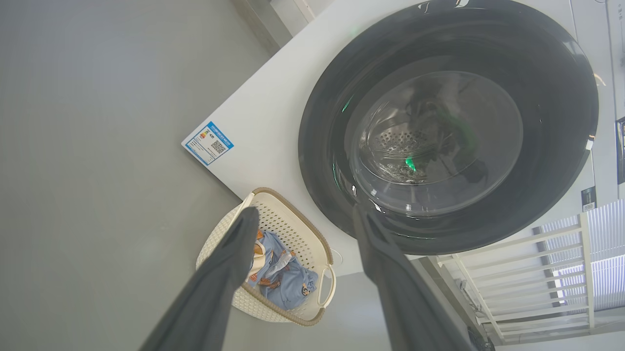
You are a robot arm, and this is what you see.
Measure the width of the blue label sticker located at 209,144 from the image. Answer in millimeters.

64 mm.

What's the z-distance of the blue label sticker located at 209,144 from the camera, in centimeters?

50.7 cm.

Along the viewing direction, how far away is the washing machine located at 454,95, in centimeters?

39.7 cm.

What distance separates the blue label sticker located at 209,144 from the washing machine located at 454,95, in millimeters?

473 mm.

